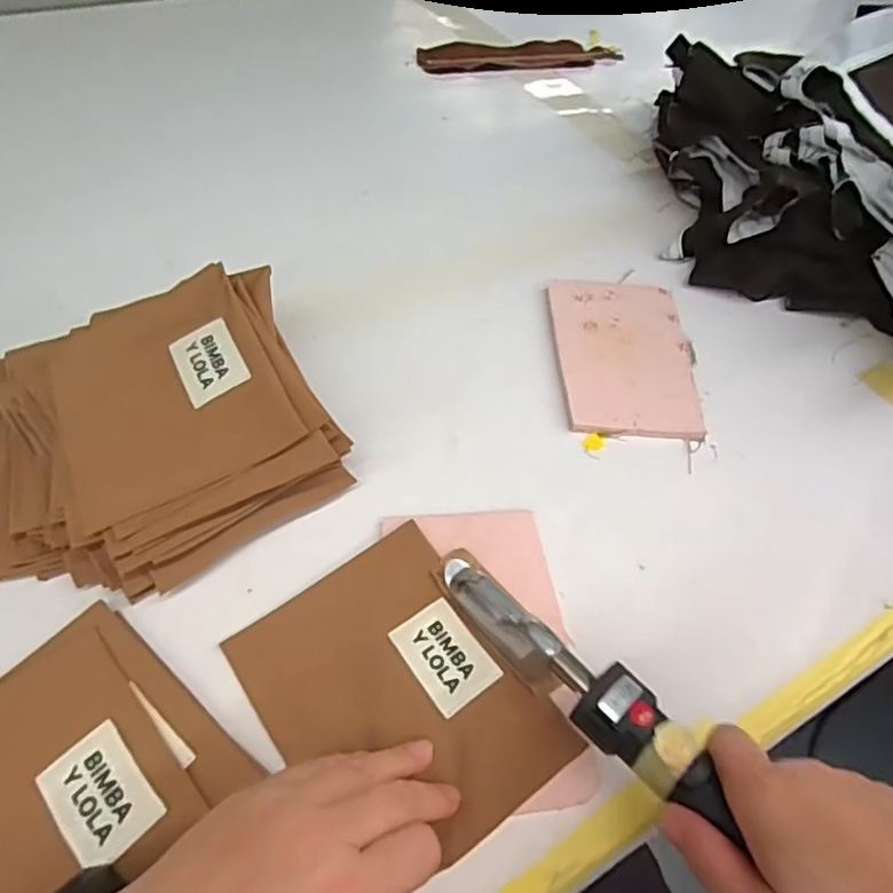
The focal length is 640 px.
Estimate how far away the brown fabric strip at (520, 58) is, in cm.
93.3
